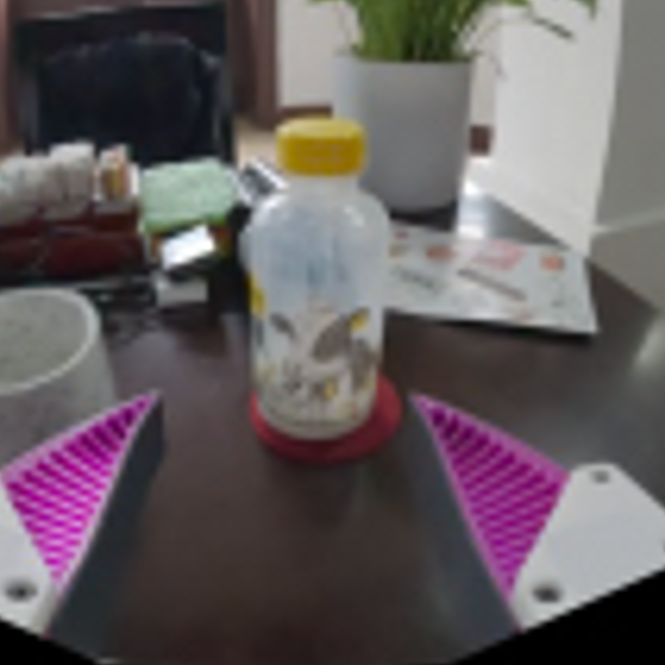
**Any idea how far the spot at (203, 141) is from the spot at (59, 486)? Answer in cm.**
Straight-line distance, the spot at (203, 141) to the spot at (59, 486): 85.3 cm.

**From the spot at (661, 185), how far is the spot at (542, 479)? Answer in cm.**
A straight line from the spot at (661, 185) to the spot at (542, 479) would be 140.5 cm long.

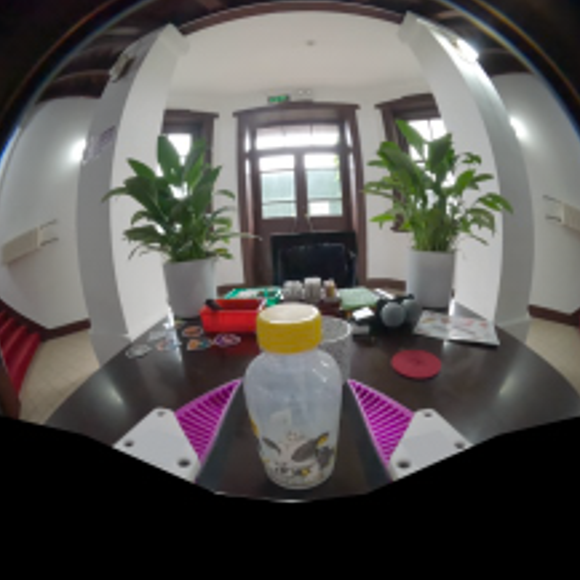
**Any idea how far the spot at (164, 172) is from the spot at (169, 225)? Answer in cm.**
Straight-line distance, the spot at (164, 172) to the spot at (169, 225): 16.2 cm.

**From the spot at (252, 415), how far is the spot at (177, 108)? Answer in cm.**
A straight line from the spot at (252, 415) to the spot at (177, 108) would be 406.2 cm long.

